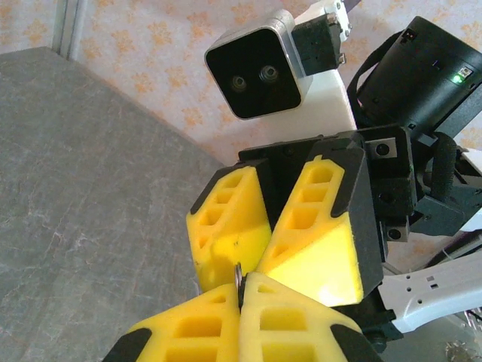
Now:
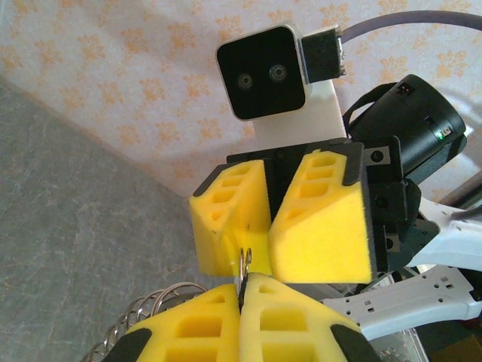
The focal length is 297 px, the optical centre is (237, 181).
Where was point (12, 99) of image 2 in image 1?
[93, 85]
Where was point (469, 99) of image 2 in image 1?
out of view
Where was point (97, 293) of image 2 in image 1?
[169, 258]
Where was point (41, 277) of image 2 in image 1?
[123, 240]
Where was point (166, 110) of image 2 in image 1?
hidden
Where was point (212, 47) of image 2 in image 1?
hidden
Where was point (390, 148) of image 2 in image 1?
moved
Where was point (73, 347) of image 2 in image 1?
[151, 301]
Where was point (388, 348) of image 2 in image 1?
[456, 340]
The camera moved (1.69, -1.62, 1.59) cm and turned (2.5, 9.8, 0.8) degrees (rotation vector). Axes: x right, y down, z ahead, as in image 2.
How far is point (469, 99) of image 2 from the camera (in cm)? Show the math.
Match in image 1: out of view, so can't triangulate
Depth ≈ 55.1 cm
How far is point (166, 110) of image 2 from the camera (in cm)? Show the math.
Match in image 1: hidden, so can't triangulate
Depth ≈ 63.3 cm
